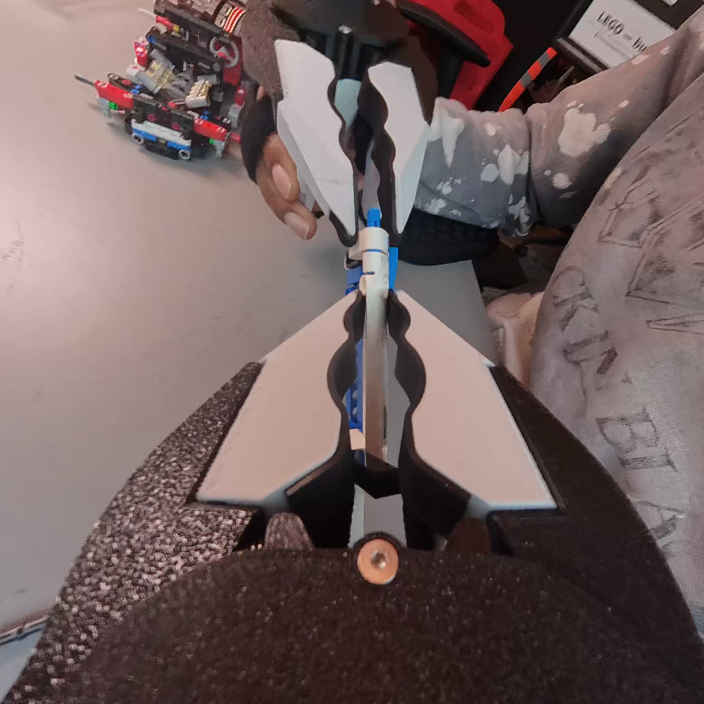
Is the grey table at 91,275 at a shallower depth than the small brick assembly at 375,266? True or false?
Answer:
False.
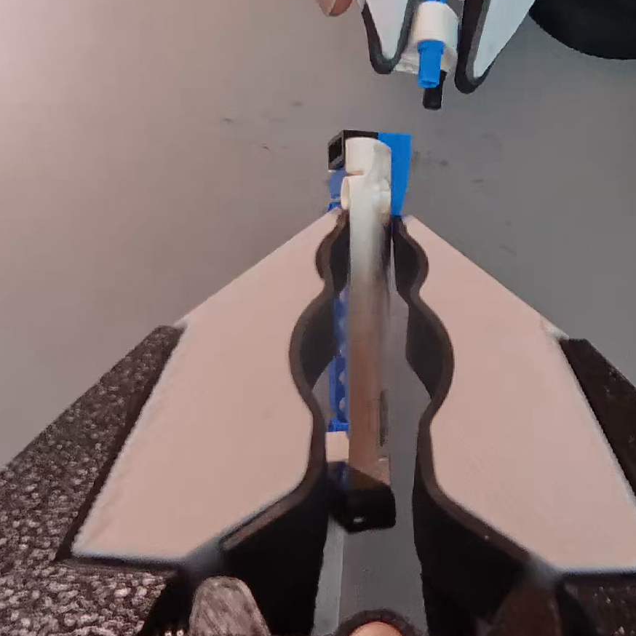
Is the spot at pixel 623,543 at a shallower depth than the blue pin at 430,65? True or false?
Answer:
True.
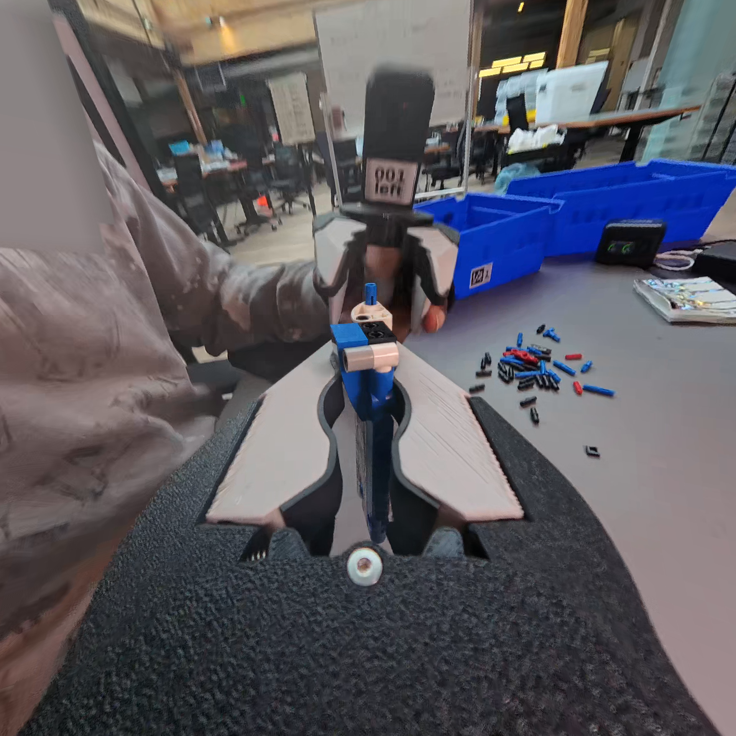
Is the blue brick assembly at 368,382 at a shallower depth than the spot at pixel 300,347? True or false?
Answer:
True.
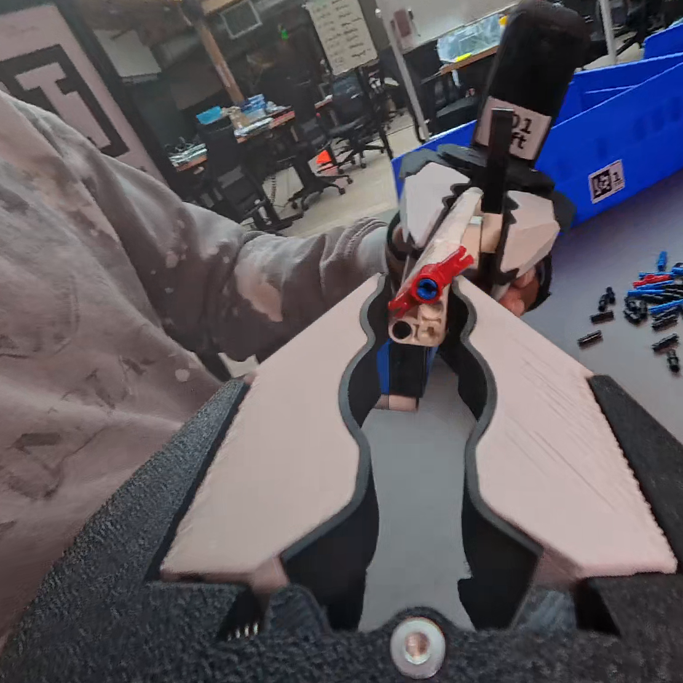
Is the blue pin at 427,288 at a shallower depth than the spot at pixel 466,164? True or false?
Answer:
True.
